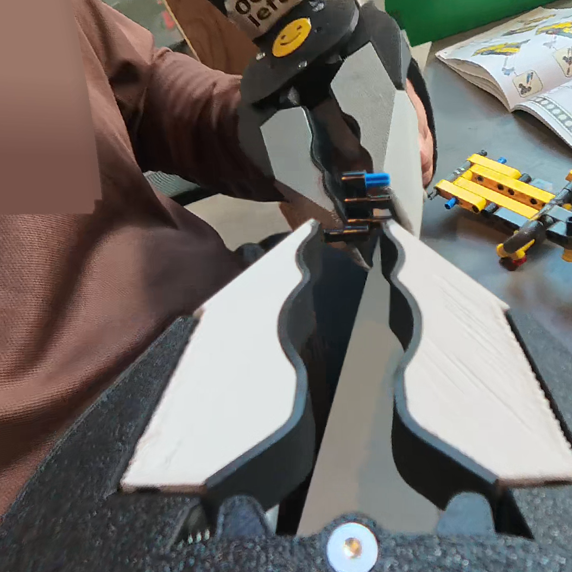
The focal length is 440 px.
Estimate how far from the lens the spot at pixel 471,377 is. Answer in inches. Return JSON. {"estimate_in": 3.0}
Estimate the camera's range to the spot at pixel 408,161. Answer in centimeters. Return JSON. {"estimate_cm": 15.6}
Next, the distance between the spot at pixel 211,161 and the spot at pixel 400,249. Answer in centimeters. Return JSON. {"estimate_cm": 29.7}
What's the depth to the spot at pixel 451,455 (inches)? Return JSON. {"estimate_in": 2.5}
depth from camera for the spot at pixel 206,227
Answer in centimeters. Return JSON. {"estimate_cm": 37.0}
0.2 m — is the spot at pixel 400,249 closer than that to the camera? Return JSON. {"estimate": true}
